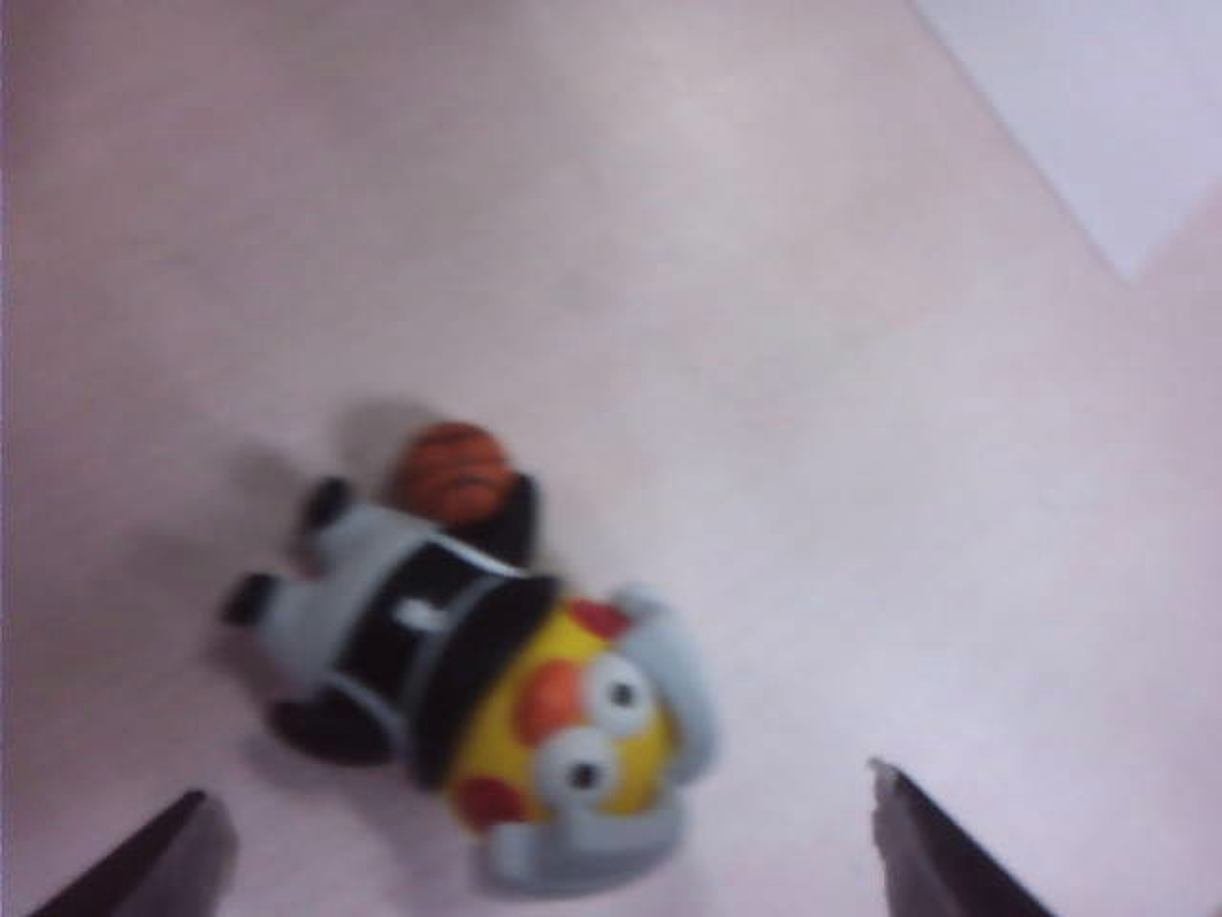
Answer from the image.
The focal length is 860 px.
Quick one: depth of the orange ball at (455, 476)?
I'd estimate 113 millimeters.
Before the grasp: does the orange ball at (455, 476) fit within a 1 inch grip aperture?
Yes
